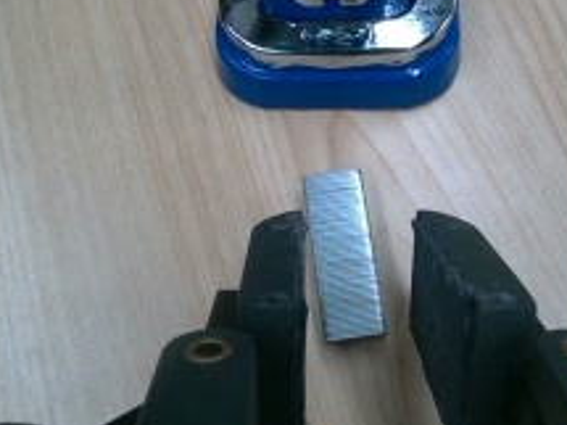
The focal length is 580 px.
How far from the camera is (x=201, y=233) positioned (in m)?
0.131

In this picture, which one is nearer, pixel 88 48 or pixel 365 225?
pixel 365 225

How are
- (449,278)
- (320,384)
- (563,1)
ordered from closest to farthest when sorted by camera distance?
(449,278) → (320,384) → (563,1)

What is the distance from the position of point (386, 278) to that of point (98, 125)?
0.259ft

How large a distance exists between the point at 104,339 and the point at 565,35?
5.11 inches

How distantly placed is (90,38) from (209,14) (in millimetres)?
31

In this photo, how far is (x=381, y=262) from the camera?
0.123m

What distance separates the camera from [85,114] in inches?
5.71

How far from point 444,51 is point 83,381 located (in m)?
0.107

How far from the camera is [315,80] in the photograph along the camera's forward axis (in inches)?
5.15

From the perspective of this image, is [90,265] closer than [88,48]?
Yes

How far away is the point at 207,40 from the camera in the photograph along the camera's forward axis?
0.149m

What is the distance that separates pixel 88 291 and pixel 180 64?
0.198 feet

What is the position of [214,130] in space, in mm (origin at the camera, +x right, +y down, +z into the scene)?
(-16, -20, 139)

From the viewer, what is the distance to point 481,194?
12.7 cm

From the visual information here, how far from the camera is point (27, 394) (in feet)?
0.402

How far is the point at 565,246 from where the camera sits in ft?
0.395

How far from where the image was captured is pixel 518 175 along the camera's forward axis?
12.7 cm

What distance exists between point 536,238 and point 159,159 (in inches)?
3.46

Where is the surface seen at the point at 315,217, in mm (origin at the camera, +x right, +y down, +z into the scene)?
(7, 1, 121)

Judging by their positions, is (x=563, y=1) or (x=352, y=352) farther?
(x=563, y=1)

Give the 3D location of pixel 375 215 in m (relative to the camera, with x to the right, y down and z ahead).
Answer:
(0.021, 0.001, 0.128)

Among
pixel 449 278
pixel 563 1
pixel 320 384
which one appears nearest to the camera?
pixel 449 278
